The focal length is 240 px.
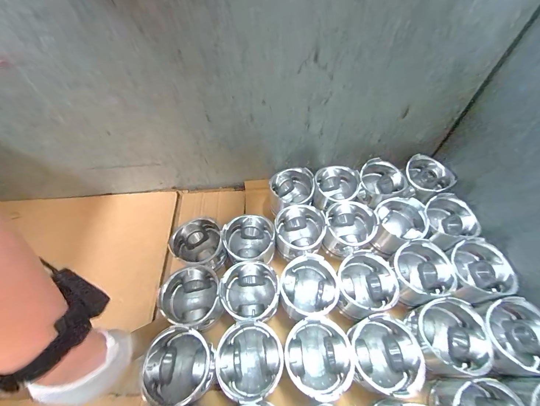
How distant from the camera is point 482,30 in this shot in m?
0.34

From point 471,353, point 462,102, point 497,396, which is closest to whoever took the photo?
point 497,396

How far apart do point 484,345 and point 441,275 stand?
9.9 cm

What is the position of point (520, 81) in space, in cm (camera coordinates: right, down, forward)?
(38.3, -18.7, 36.4)

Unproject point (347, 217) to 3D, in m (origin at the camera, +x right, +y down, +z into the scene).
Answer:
(0.155, 0.028, 0.472)

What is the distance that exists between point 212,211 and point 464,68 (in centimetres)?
53.3

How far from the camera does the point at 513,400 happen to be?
28.9cm

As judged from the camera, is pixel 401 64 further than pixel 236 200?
No

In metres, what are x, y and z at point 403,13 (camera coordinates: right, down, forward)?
(0.177, -0.251, 0.315)

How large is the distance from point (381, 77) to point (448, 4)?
0.11 metres

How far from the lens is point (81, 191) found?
55.2 cm

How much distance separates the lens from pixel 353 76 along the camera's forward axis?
1.246 feet

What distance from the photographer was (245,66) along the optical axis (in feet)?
1.16

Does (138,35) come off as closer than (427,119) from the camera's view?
Yes

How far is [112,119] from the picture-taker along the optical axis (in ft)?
1.36

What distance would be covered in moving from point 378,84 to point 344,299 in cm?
35.3

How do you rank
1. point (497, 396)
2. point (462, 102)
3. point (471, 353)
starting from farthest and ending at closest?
point (462, 102) > point (471, 353) > point (497, 396)

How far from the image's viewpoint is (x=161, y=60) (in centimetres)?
33.9

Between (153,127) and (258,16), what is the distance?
0.25m

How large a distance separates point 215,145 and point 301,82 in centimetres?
19.6

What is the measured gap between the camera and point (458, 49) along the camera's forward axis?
35.5 centimetres

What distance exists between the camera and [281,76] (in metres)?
0.38

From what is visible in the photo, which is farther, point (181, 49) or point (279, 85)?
point (279, 85)
